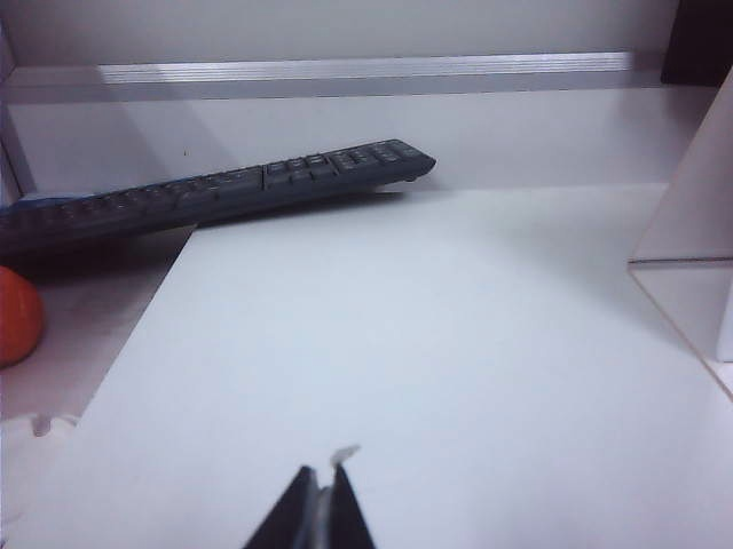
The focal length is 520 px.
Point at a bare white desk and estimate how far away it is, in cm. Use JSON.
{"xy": [402, 343], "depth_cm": 29.9}
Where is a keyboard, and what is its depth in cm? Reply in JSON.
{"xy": [219, 196], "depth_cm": 43.1}
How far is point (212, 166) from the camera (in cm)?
55.7
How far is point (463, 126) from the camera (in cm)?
54.8
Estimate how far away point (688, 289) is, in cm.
33.8
